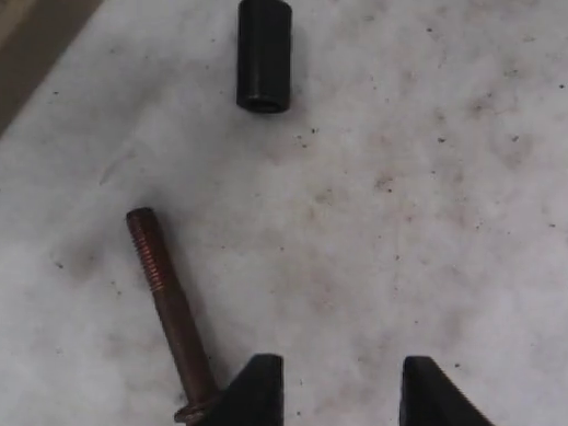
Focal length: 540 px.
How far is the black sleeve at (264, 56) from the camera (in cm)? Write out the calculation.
Actual size ~ 1.7 cm
Edges: (238, 56), (290, 57)
Size in the image = sqrt((290 - 238)**2 + (57 - 56)**2) = 52 px
Distance = focal length * actual size / size in the image = 540 * 1.7 / 52 = 17.7 cm
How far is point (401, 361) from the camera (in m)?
0.195
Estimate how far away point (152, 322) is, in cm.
17.8
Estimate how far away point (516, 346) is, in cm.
20.4
